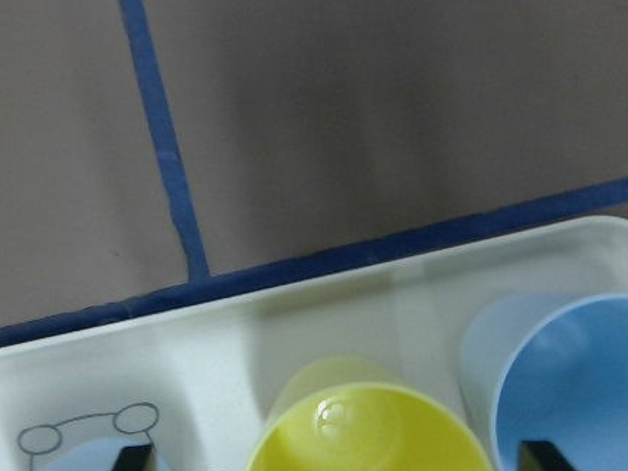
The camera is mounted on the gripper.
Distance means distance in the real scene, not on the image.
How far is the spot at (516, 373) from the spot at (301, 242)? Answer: About 10.1 centimeters
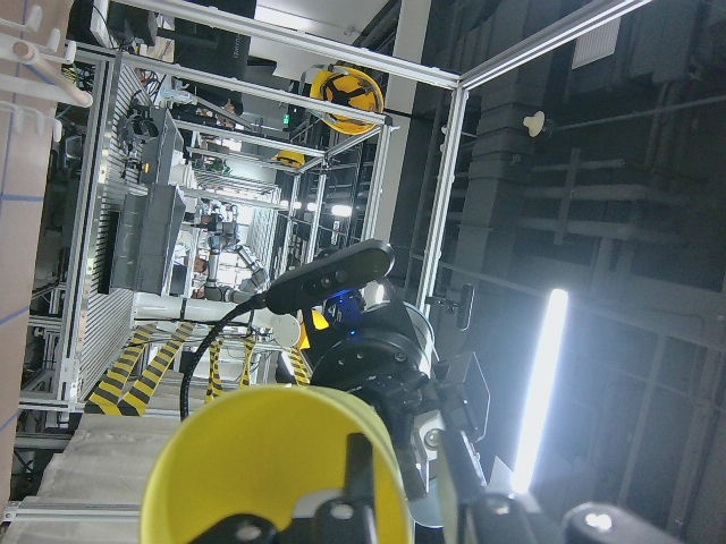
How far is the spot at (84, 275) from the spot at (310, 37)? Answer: About 104.0 centimeters
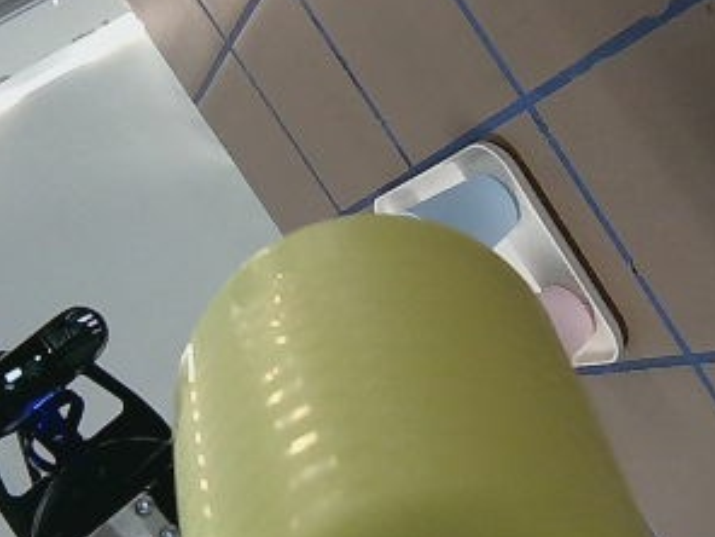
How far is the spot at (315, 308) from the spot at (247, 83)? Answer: About 116.9 centimeters
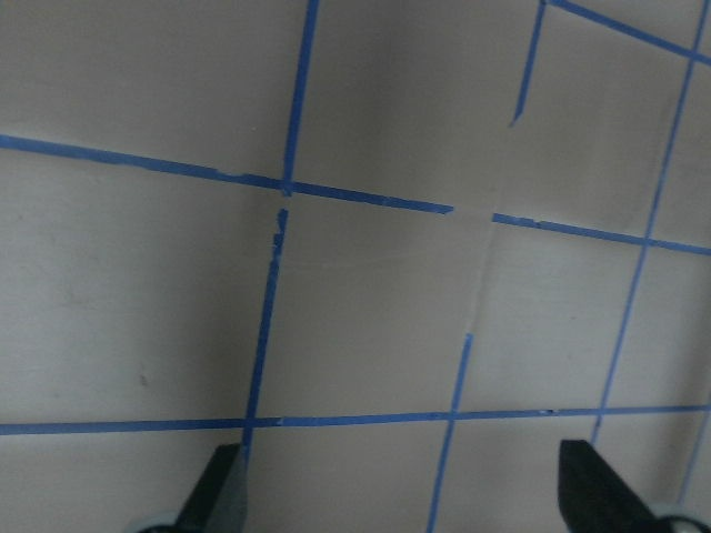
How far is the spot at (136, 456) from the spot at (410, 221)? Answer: About 34.7 centimeters
